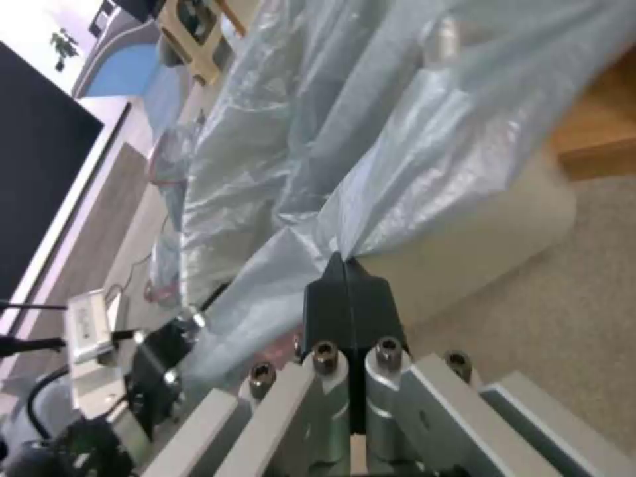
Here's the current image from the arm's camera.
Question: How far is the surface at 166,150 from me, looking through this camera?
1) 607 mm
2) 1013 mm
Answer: 2

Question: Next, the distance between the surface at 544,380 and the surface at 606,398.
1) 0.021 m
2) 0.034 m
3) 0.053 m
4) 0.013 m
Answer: 3

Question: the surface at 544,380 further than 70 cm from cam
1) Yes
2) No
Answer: 2

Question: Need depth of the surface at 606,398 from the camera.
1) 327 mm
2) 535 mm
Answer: 1

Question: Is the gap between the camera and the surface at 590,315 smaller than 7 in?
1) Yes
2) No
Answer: 2

